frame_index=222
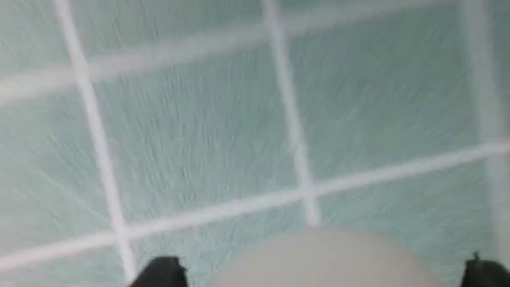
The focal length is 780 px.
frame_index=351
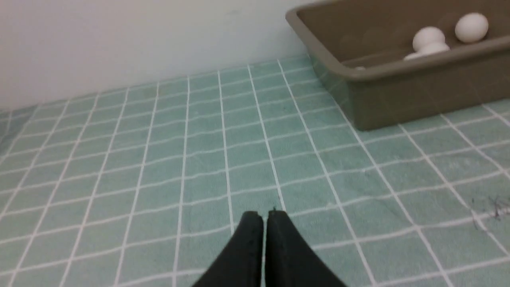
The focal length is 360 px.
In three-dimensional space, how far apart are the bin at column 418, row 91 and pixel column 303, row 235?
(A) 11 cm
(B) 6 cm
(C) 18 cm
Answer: C
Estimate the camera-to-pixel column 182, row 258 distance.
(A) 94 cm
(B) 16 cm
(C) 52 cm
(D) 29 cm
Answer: D
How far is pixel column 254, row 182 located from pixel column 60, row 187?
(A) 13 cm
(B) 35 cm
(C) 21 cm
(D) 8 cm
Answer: C
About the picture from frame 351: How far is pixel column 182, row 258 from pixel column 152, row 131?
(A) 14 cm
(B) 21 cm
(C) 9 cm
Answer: B
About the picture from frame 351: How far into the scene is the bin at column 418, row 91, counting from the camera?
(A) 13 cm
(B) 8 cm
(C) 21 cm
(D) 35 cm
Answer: D
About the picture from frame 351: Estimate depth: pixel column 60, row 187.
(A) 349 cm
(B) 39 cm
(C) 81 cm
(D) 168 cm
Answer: B
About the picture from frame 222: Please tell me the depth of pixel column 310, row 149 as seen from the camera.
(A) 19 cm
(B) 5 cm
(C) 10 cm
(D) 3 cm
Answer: A
